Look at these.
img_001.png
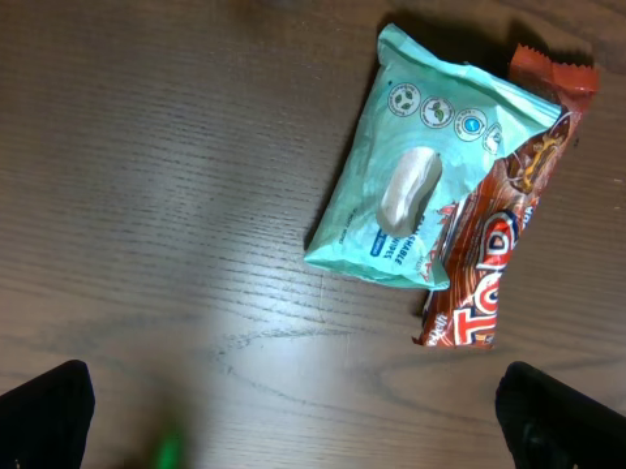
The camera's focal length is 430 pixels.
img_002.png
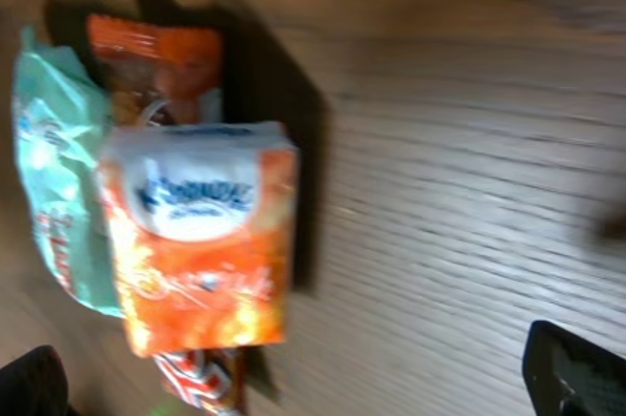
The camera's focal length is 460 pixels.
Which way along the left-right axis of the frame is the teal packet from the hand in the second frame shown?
Left.
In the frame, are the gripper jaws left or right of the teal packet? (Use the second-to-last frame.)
Left.
